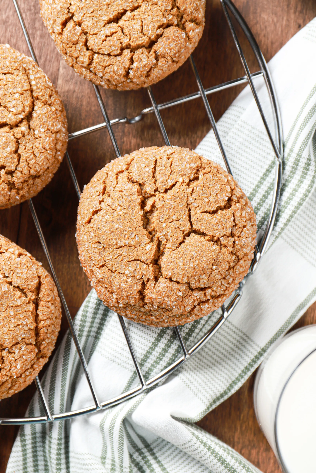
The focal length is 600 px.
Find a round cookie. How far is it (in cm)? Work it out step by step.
Pixel: (164, 235)
Endpoints: (92, 178), (235, 288)
Size in pixels = √((235 − 92)² + (288 − 178)²) = 180 px
Actual size ≈ 7.6 cm
Distance from the camera = focal length × actual size / size in pixels = 600 × 7.6 / 180 = 25.3 cm
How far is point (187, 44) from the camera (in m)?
0.266
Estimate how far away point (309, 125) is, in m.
0.279
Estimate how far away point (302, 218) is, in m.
0.286
